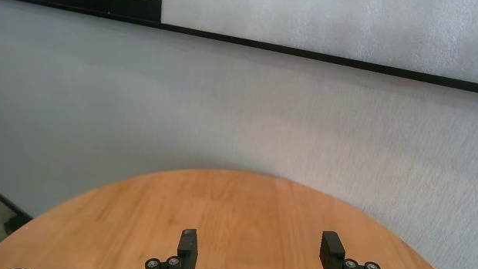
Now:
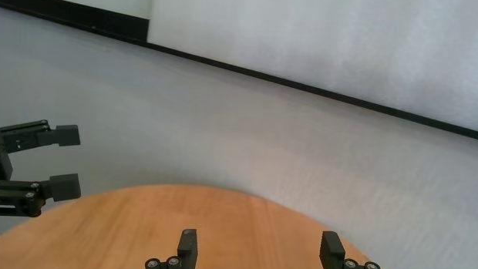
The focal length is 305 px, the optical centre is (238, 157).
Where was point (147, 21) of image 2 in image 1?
[160, 1]
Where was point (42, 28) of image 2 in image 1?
[61, 18]
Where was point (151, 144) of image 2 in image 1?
[172, 129]
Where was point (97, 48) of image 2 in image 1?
[114, 34]
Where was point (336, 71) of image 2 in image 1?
[364, 37]
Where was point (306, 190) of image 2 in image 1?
[334, 170]
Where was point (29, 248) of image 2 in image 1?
[53, 236]
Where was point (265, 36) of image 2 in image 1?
[283, 5]
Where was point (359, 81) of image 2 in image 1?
[391, 46]
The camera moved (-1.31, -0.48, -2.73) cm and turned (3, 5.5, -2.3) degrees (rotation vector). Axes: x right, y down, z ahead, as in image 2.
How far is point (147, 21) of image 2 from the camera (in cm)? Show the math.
Match in image 1: (160, 1)
Lens distortion: small
Without the rotation = (160, 1) rotated by (-3, -5.5, 2.3) degrees = (136, 13)
Parallax in x = 136 - 147 = -11 px
Pixels from centre = 136 - 238 = -102 px
Depth = (focal length · move right - pixels from centre · move ahead) / parallax = (305 · (-1.31) - (-102) · (-2.73)) / (-11) = (-399.55 - 278.46) / (-11) = -678.01 / (-11) = 61.6 cm
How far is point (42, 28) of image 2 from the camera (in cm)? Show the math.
Match in image 1: (61, 18)
Lens distortion: small
Without the rotation = (61, 18) rotated by (-3, -5.5, 2.3) degrees = (30, 21)
Parallax in x = 30 - 42 = -12 px
Pixels from centre = 30 - 238 = -208 px
Depth = (focal length · move right - pixels from centre · move ahead) / parallax = (305 · (-1.31) - (-208) · (-2.73)) / (-12) = (-399.55 - 567.84) / (-12) = -967.39 / (-12) = 80.6 cm
